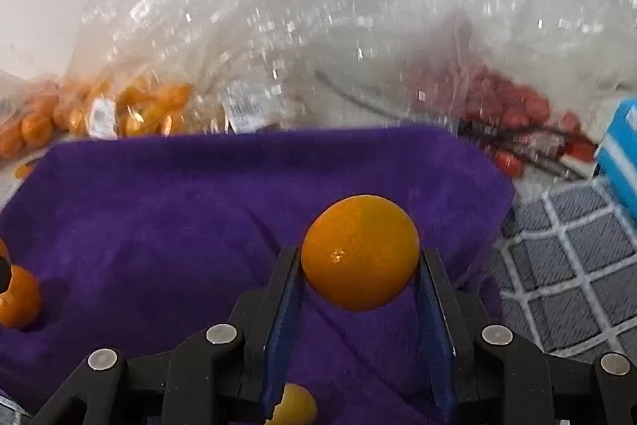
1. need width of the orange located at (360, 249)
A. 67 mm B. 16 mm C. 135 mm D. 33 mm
D
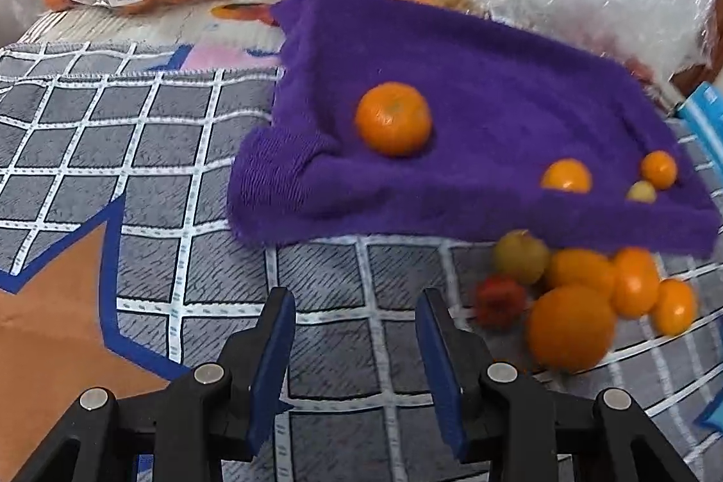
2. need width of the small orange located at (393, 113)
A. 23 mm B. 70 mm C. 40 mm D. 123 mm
C
